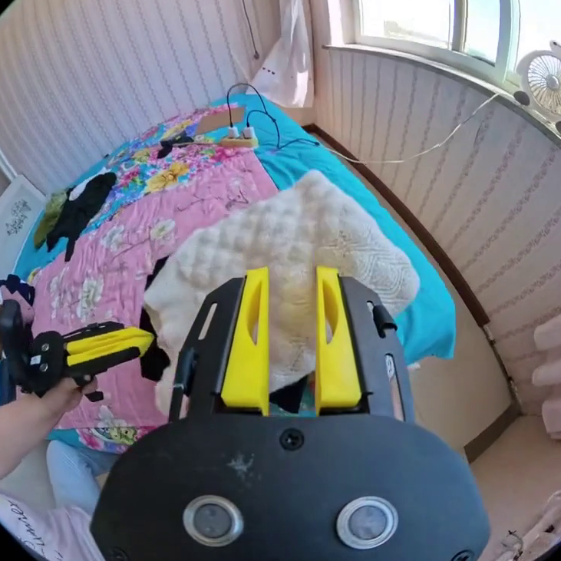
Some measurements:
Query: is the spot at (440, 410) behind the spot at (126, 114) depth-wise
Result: no
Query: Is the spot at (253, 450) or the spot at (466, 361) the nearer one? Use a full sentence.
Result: Of the spot at (253, 450) and the spot at (466, 361), the camera is closer to the spot at (253, 450).
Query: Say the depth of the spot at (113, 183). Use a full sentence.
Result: The range from the camera to the spot at (113, 183) is 90.0 cm.
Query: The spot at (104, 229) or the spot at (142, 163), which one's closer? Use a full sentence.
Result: Weighing the spot at (142, 163) against the spot at (104, 229) for camera distance, the nearer is the spot at (104, 229).
